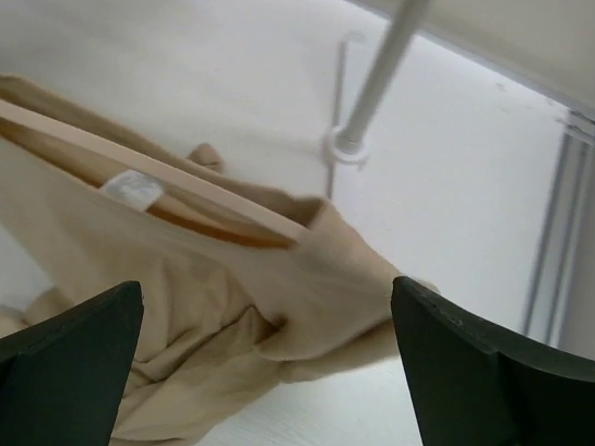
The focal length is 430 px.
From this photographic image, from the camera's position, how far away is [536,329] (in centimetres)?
53.9

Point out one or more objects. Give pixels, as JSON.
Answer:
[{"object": "hanger", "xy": [214, 200]}, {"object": "small white label", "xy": [132, 189]}]

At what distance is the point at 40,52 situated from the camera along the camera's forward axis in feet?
1.79

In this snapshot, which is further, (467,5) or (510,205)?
(467,5)

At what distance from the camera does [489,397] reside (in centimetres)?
8.1

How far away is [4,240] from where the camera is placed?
455mm

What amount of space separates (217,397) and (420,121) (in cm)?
44.5

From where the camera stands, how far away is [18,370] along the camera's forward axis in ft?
0.25

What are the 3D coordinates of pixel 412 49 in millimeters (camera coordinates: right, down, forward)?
(171, -260, 655)

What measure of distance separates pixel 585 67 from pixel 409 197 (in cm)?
35.0

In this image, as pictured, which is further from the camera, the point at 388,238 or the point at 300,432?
the point at 388,238

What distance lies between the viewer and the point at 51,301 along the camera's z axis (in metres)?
0.43

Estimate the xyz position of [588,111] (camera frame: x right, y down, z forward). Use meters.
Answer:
(0.453, -0.173, 0.685)

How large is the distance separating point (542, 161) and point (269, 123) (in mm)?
391

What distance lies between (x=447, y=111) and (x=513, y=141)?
0.10m

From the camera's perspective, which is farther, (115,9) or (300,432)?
(115,9)

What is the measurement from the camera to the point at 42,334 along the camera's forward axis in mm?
93

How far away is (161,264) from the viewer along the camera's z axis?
0.40 metres
